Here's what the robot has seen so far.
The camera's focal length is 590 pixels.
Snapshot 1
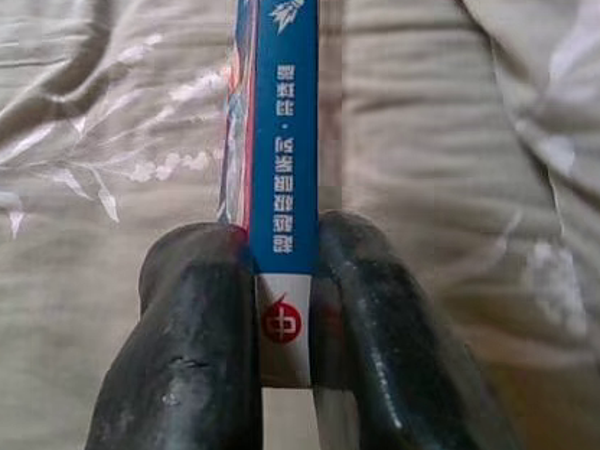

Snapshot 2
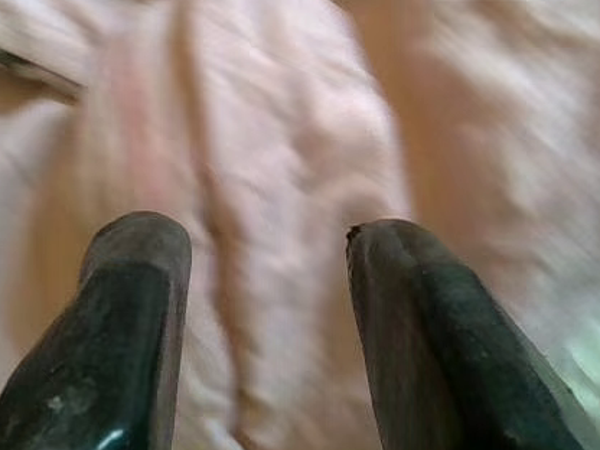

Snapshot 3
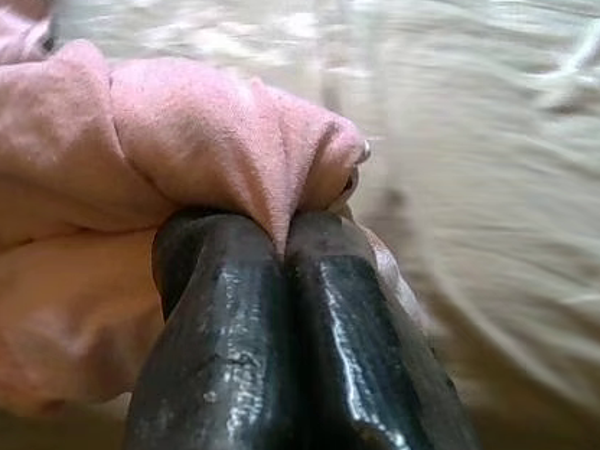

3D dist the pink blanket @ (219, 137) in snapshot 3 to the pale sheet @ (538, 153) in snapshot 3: 443 mm
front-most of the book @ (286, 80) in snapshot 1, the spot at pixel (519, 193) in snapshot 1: the book @ (286, 80) in snapshot 1
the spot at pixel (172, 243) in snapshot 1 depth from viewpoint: 89 mm
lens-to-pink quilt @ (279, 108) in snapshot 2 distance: 166 mm
